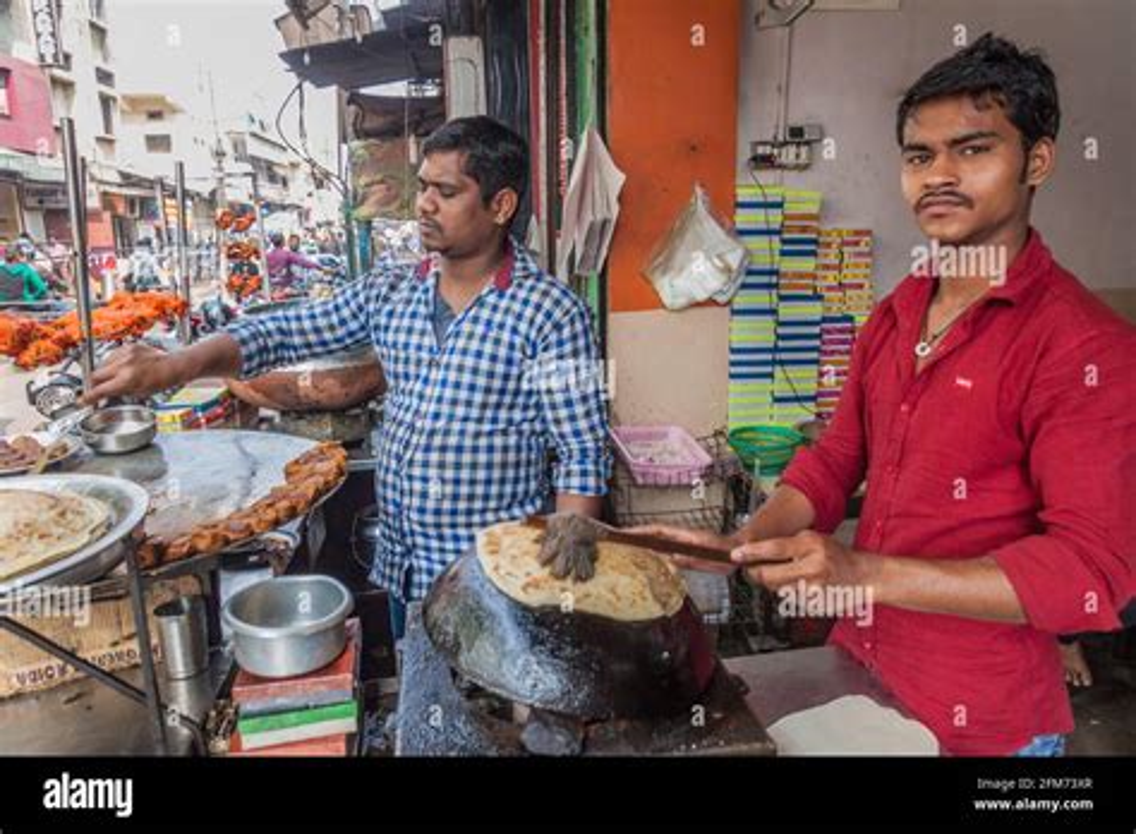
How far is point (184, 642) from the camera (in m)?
2.145
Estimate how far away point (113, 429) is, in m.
2.570
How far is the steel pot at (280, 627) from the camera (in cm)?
190.3
